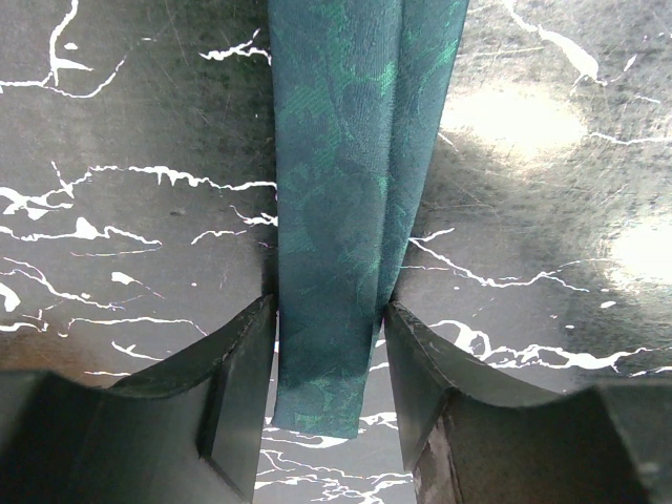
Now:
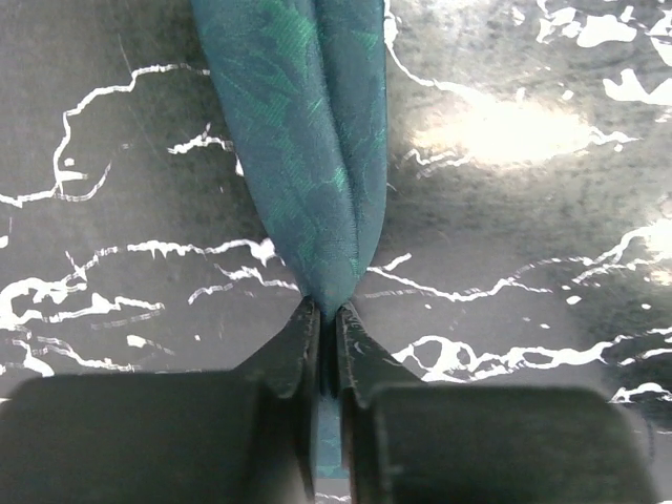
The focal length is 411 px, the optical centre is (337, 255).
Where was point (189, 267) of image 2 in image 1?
[199, 202]
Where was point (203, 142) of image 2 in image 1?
[245, 52]
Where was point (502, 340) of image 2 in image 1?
[522, 335]
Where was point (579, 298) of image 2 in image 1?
[613, 303]
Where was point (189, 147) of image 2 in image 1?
[227, 55]
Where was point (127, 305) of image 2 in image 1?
[118, 234]
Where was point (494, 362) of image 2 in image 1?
[507, 356]
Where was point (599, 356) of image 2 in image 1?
[612, 364]
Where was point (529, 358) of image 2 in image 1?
[544, 356]
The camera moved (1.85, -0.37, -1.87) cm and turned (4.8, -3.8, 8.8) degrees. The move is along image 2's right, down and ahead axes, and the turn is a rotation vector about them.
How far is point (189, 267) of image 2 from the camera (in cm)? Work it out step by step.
Same point in image 1: (199, 202)
Lens distortion: small
With the camera's turn undone = (199, 202) rotated by (-4.8, 3.8, -8.8) degrees = (226, 256)
Disparity in x = 226 − 189 = 37 px
Pixels from centre = 226 − 337 = -111 px
Depth = (focal length × move right − pixels from centre × move ahead) ÷ disparity = (411 × 1.85 − (-111) × (-1.87)) ÷ 37 = (760.35 − 207.57) ÷ 37 = 552.78 ÷ 37 = 14.9 cm
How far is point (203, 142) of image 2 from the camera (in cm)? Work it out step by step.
Same point in image 1: (245, 52)
Lens distortion: small
With the camera's turn undone = (245, 52) rotated by (-4.8, 3.8, -8.8) degrees = (250, 109)
Disparity in x = 250 − 203 = 47 px
Pixels from centre = 250 − 337 = -87 px
Depth = (focal length × move right − pixels from centre × move ahead) ÷ disparity = (411 × 1.85 − (-87) × (-1.87)) ÷ 47 = (760.35 − 162.69) ÷ 47 = 597.66 ÷ 47 = 12.7 cm
